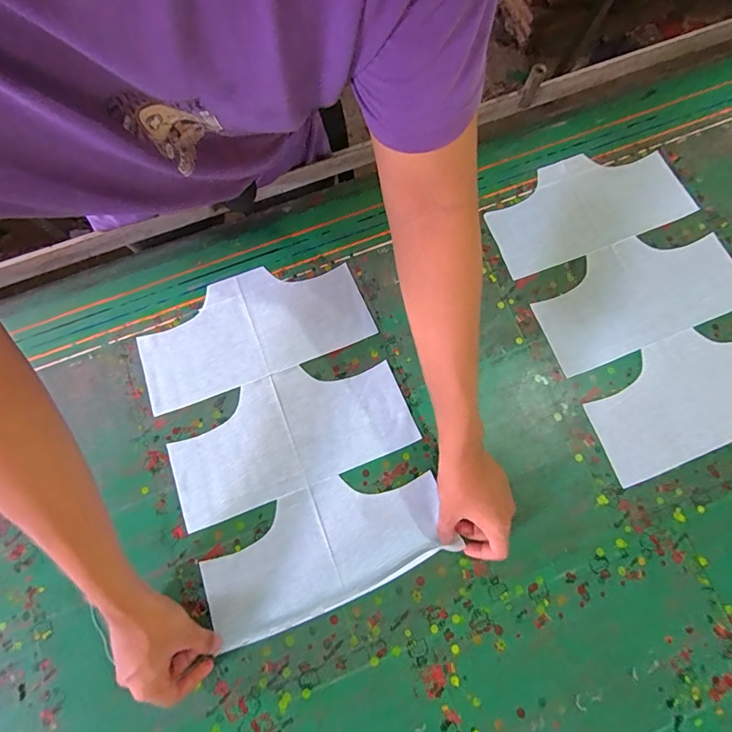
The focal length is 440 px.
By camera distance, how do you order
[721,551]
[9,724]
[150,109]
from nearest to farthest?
1. [150,109]
2. [9,724]
3. [721,551]

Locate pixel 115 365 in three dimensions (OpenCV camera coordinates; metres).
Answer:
(-0.343, -0.002, 0.595)

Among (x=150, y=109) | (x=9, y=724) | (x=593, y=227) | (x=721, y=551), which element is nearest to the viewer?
(x=150, y=109)

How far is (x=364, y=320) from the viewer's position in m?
0.62

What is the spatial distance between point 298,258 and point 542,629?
1.875ft

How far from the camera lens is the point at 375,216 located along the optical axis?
651 millimetres

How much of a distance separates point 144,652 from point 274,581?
0.496ft

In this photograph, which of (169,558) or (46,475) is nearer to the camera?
(46,475)

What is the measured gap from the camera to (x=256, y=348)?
24.06 inches

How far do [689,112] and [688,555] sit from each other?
0.69 metres

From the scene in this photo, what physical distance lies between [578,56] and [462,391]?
6.363ft

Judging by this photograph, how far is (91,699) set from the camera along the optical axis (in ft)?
1.75

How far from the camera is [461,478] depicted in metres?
0.49

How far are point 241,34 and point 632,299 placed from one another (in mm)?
620

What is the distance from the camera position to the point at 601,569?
1.901 ft

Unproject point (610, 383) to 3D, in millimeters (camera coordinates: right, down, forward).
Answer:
(334, 22, 622)

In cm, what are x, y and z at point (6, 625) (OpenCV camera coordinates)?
(-43.1, 30.8, 53.4)

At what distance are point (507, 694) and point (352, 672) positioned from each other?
18.3 cm

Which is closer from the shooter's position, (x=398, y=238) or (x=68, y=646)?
(x=398, y=238)

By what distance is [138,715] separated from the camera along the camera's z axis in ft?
1.76

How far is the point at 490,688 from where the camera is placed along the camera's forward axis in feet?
1.80

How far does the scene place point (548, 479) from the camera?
59.8 cm
